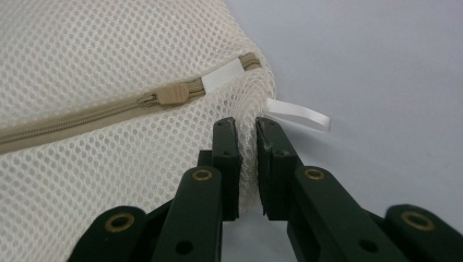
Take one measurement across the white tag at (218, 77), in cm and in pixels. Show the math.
Physical size ≈ 2.3 cm
Edge pixels: (204, 85), (241, 65)
Size in the image = √((241 − 204)² + (85 − 65)²) = 42 px
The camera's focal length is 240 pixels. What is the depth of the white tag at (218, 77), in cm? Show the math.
Distance = focal length × physical size / size in the image = 240 × 2.3 / 42 = 13.1 cm
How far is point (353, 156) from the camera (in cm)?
11.9
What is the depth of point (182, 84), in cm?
12.9
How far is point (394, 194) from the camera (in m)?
0.111
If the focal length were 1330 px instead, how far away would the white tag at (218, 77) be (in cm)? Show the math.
Distance = focal length × physical size / size in the image = 1330 × 2.3 / 42 = 72.8 cm
